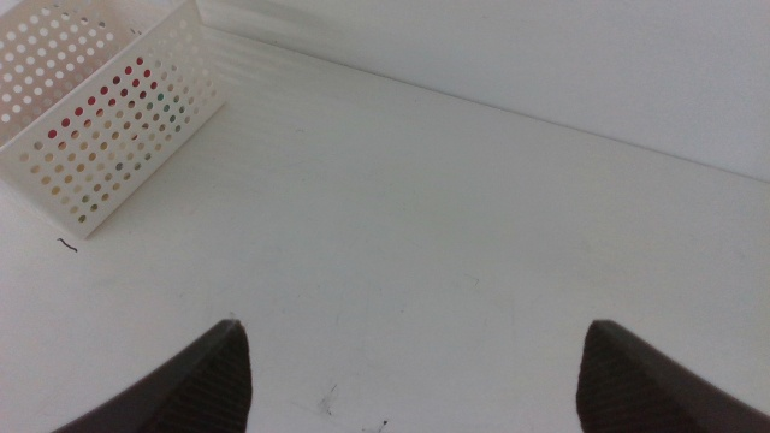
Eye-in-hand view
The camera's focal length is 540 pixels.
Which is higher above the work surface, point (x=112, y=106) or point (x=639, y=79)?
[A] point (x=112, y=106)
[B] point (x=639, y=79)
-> [A] point (x=112, y=106)
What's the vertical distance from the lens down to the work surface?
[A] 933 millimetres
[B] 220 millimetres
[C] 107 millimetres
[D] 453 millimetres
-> [D] 453 millimetres
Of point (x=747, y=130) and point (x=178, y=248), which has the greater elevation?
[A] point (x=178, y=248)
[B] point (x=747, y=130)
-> [B] point (x=747, y=130)
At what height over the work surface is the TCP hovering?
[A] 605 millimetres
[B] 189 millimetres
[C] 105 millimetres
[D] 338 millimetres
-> [D] 338 millimetres
